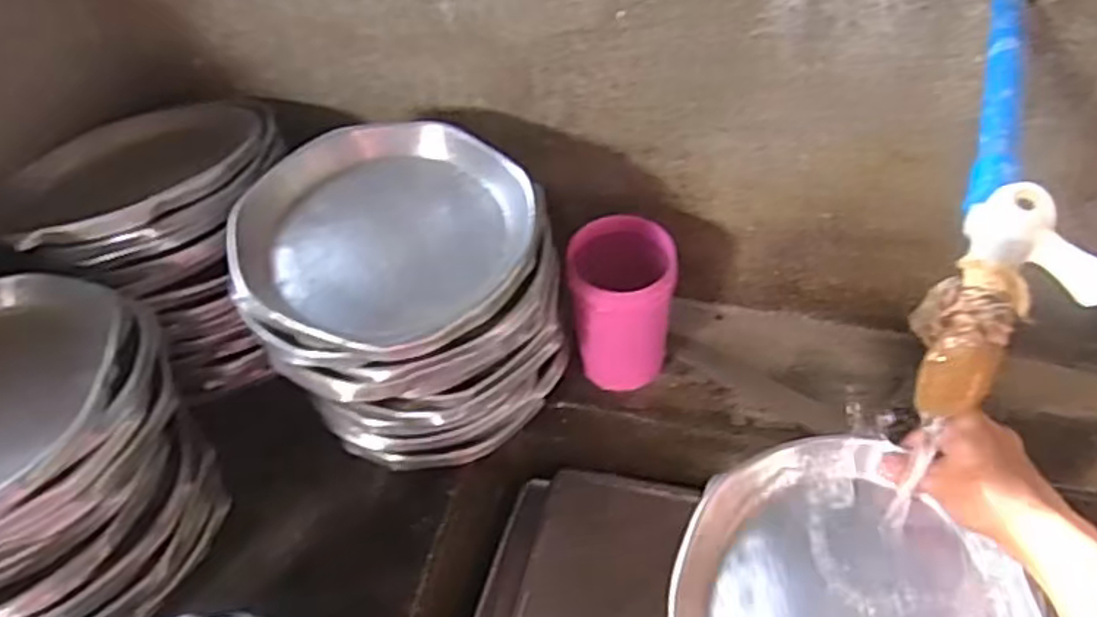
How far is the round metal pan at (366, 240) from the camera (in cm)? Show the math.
Opposite edges: (227, 238), (540, 238)
Actual span ≈ 22.1 cm
Span in pixels = 540 − 227 = 313 px
Focal length ≈ 840 px
Depth = focal length × actual span / span in pixels = 840 × 22.1 / 313 = 59.3 cm
